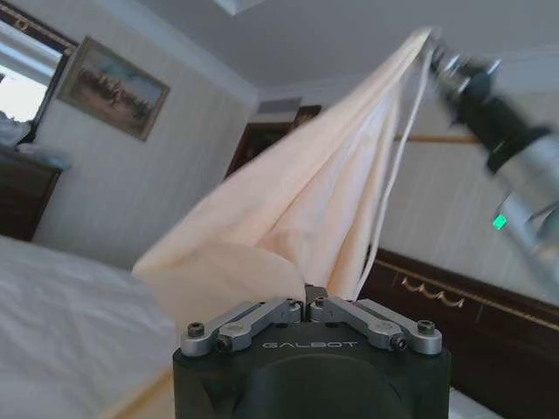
How far away from the viewer does point (x=494, y=391) sit?
That's 1.52 m.
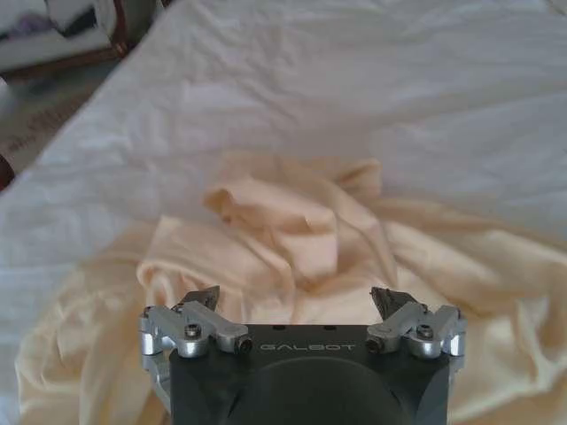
How far away from the viewer does point (x=330, y=260) sit?
That's 0.29 m.
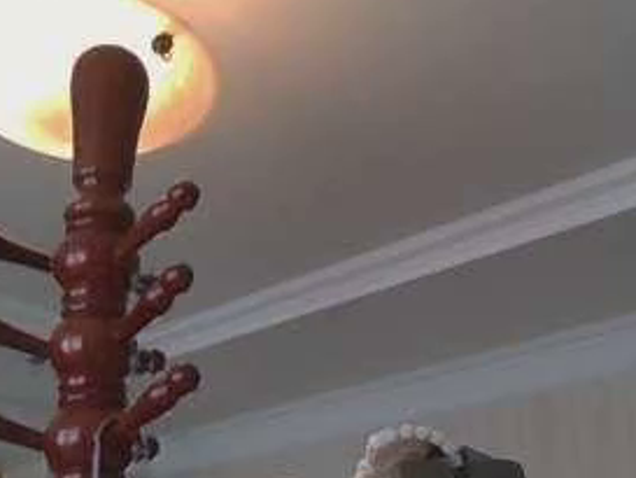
How far away from the viewer does point (x=562, y=75) sit?
That's 2.50 m.
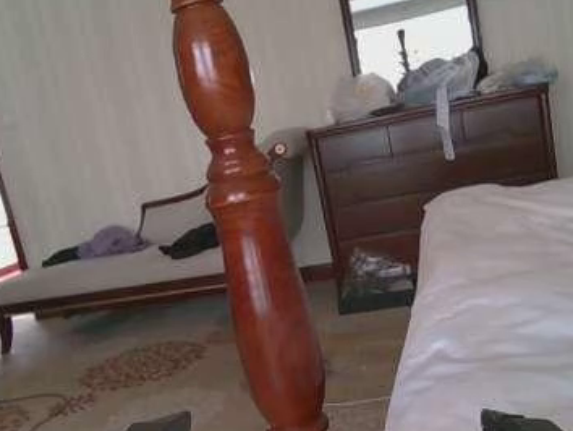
How far away from the viewer does point (x=78, y=80) sit?
That's 4.02 m.
